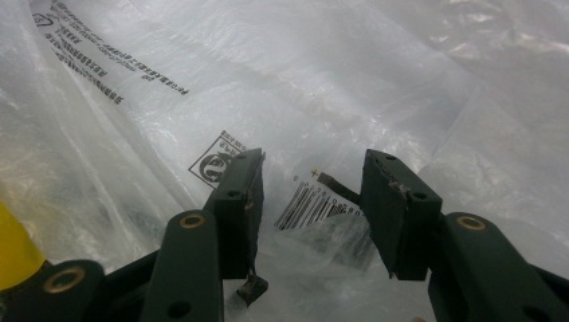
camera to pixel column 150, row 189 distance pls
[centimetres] It's about 12.4 centimetres away.
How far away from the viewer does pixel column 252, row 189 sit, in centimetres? Roughly 8.0 centimetres.
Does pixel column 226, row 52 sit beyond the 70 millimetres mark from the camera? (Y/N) Y
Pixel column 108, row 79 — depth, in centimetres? About 14.1 centimetres from the camera.
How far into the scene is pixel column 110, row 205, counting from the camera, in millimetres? About 115 millimetres from the camera.
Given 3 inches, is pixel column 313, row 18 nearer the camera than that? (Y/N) N
